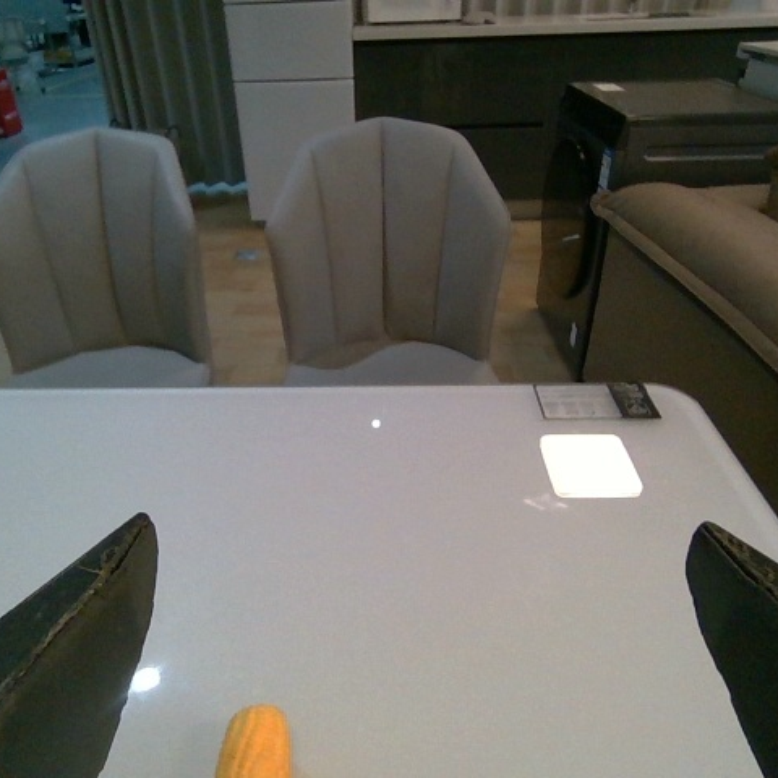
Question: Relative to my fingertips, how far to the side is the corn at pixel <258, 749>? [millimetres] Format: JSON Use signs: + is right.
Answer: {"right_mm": -73}

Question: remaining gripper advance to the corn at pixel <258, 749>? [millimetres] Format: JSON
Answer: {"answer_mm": 146}

